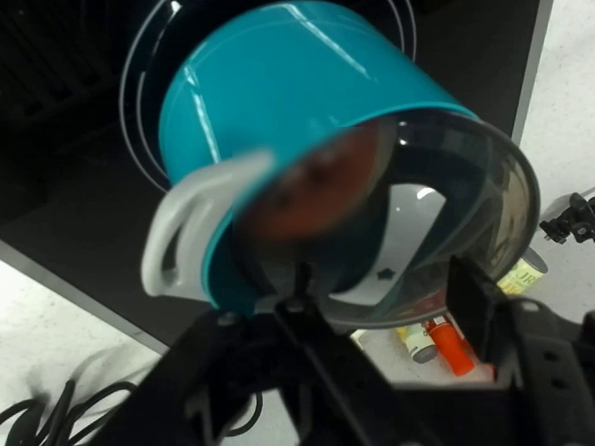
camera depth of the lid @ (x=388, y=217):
147 millimeters
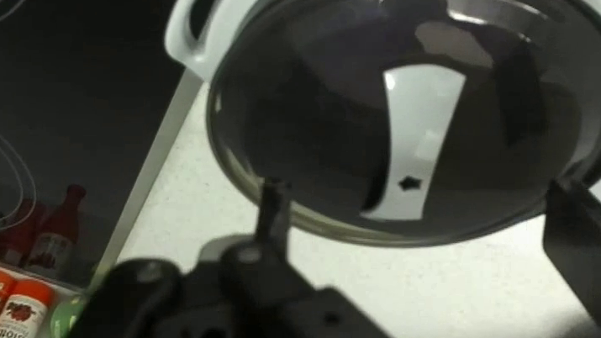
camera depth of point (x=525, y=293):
412 millimeters
